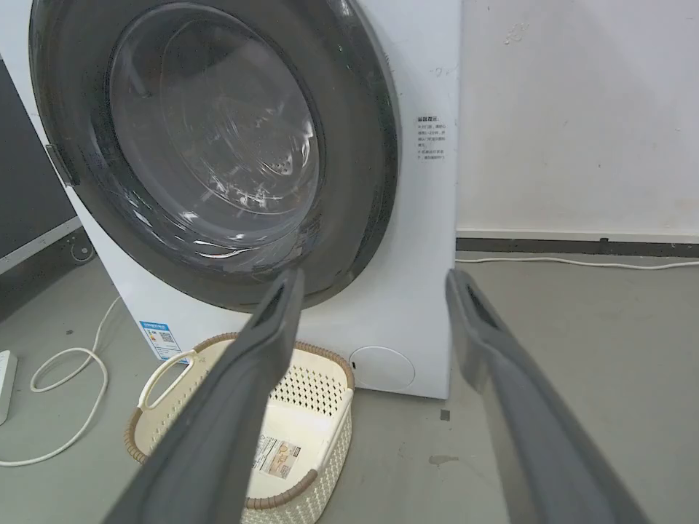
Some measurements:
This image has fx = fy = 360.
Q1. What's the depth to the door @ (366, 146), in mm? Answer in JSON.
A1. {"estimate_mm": 365}

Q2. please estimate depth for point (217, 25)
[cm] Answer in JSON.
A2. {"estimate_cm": 39.2}

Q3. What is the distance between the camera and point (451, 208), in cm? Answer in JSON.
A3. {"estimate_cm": 41.5}

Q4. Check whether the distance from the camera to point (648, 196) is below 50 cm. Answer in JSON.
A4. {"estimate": false}

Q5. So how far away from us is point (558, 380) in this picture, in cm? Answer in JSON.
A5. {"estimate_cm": 64.0}

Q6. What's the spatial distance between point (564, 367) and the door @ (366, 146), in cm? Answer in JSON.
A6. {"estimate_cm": 59.2}

